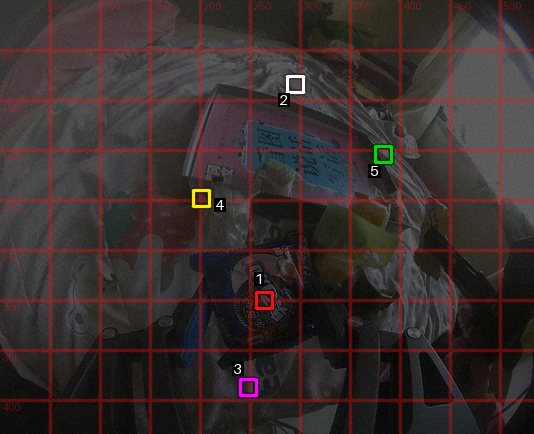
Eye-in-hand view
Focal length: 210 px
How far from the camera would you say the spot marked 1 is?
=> Close to 10.0 centimeters.
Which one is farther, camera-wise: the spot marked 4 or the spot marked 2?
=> My answer is the spot marked 2.
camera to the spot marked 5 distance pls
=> Somewhere near 39.6 centimeters.
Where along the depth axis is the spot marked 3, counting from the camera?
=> I'd say 12.7 centimeters.
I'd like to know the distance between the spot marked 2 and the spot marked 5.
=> roughly 32.5 centimeters
